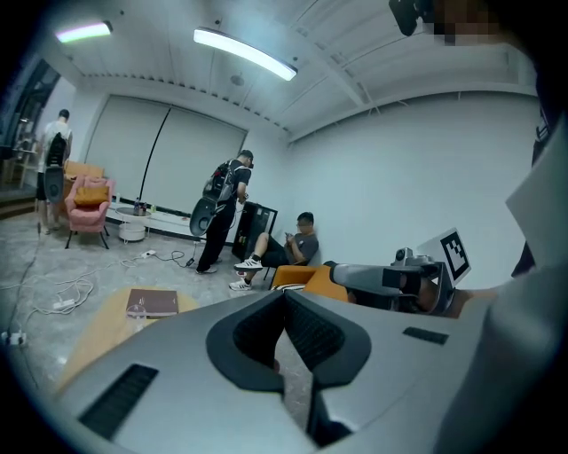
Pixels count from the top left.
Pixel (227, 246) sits 2.9 m from the camera.
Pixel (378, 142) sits 1.3 m from the camera.
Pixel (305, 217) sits 1.8 m from the camera.
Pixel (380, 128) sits 1.3 m from the camera.
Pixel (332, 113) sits 1.9 m from the camera.
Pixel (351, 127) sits 1.7 m from the camera.
